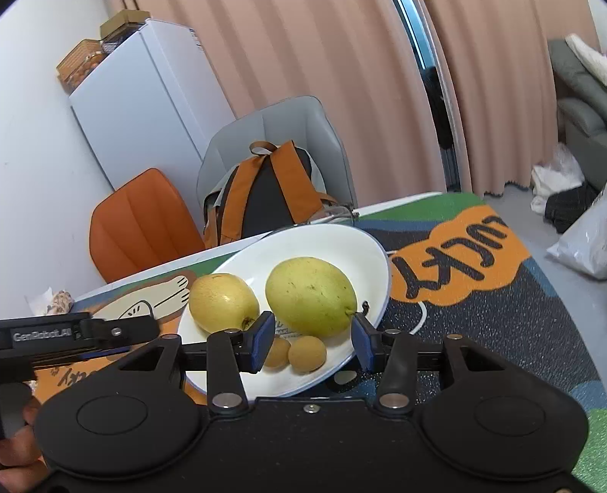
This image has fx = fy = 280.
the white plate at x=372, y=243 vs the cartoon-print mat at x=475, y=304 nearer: The cartoon-print mat.
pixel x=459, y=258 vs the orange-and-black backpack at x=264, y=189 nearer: Pixel x=459, y=258.
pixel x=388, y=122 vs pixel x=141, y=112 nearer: Pixel x=141, y=112.
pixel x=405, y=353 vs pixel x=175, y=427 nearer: Pixel x=175, y=427.
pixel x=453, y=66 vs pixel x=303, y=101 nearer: Pixel x=303, y=101.
